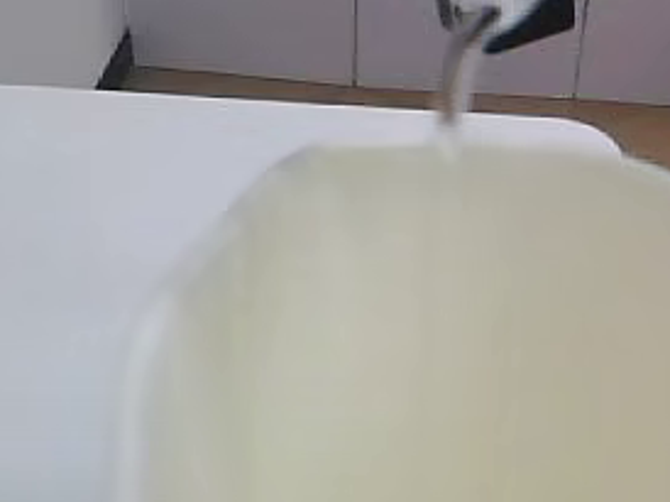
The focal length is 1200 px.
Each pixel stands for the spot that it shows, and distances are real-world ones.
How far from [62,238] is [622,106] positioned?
1730 millimetres

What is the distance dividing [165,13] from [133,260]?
1.555m

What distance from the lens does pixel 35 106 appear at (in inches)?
20.00

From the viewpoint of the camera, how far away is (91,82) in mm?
1747

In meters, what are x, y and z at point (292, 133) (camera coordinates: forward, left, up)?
(0.493, 0.017, 0.047)

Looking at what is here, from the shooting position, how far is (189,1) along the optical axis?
1.898 meters

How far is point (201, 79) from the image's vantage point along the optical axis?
6.388ft

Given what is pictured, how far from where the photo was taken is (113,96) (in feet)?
1.691

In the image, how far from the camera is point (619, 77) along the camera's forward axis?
1.988 meters

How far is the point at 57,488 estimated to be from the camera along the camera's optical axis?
325 mm

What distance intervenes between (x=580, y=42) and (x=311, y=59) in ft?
1.445

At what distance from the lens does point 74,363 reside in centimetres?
36.9

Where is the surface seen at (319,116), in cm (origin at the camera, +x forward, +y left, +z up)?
(50.8, 0.6, 5.6)

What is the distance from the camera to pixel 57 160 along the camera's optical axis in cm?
47.1

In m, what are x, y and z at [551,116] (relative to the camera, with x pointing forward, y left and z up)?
(2.025, -0.367, 0.229)
